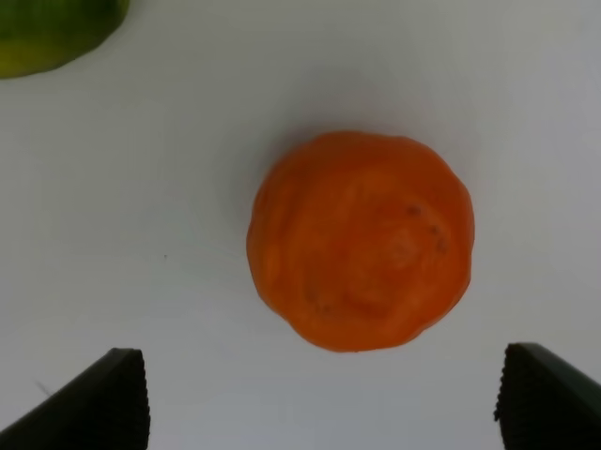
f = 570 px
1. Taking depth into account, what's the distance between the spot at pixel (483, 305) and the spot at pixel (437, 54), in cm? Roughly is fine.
9 cm
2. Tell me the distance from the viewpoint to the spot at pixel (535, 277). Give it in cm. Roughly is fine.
21 cm
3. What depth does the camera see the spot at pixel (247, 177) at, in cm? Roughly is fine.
20 cm
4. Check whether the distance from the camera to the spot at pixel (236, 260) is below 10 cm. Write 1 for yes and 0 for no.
0
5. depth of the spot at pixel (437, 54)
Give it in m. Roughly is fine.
0.19 m
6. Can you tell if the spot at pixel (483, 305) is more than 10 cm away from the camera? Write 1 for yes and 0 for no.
1
